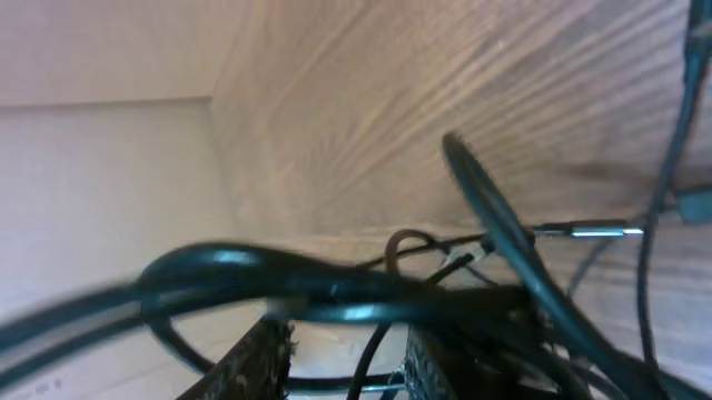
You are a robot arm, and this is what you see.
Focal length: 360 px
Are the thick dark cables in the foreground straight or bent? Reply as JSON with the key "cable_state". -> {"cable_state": "bent"}
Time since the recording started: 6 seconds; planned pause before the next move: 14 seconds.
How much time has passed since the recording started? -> 6 seconds have passed since the recording started.
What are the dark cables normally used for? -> Carrying power or signals
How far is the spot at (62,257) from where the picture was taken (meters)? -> Roughly 0.770 meters.
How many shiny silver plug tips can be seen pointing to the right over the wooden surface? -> One
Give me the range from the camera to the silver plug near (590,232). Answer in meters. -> Roughly 0.211 meters.
